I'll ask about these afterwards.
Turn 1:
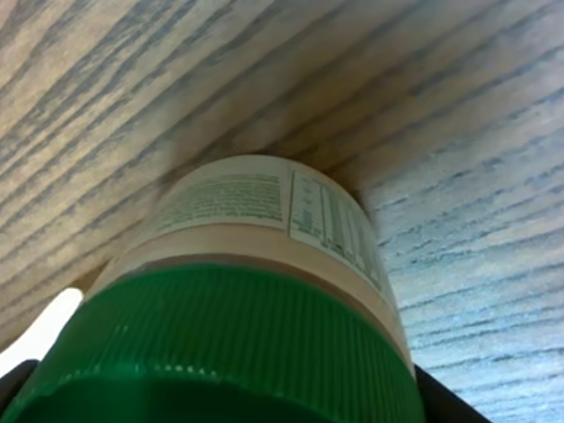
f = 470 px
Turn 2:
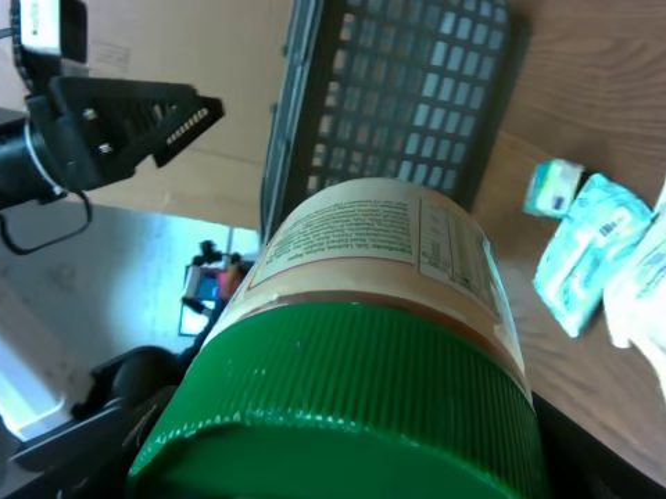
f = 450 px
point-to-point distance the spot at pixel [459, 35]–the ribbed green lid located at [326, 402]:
562 millimetres
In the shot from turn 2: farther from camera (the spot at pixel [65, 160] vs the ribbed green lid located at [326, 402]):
The spot at pixel [65, 160]
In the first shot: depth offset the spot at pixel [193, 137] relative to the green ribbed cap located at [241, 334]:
72 millimetres
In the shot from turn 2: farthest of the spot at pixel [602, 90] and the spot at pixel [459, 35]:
The spot at pixel [459, 35]
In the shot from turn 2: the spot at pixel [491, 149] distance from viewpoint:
600 millimetres
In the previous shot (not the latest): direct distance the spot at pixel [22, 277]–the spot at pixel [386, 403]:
146 millimetres
